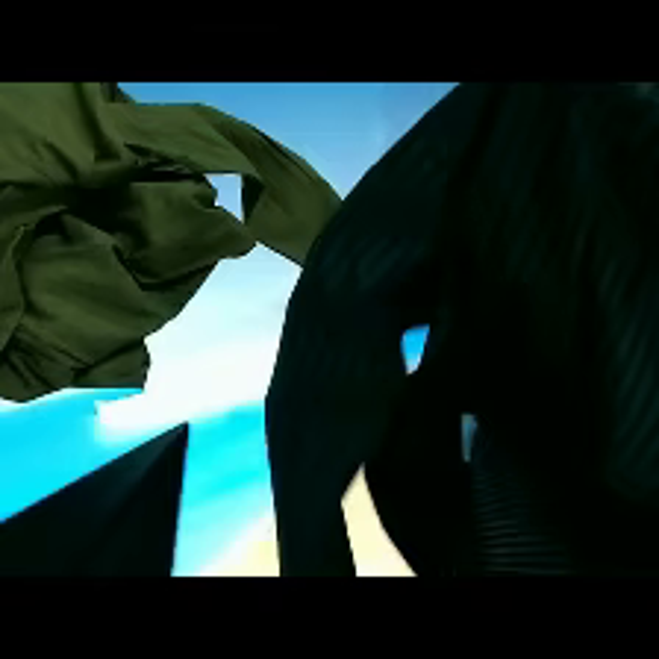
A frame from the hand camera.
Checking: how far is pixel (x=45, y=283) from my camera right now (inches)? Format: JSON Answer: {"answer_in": 22.4}
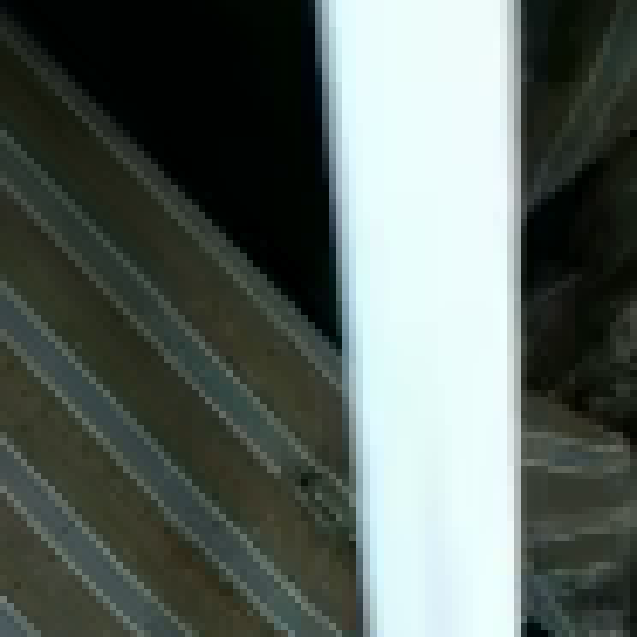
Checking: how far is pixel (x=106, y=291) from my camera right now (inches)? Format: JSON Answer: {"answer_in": 6.7}
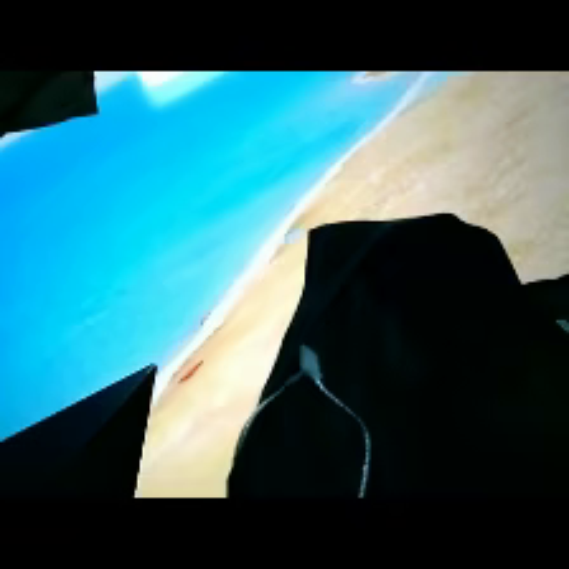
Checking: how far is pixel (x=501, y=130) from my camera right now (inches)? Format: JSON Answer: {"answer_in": 17.8}
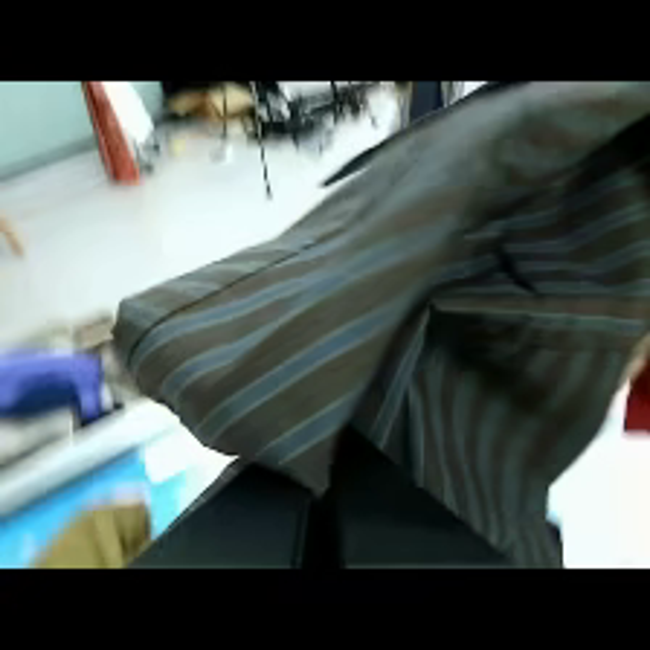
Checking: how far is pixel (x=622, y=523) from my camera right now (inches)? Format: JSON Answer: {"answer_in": 28.0}
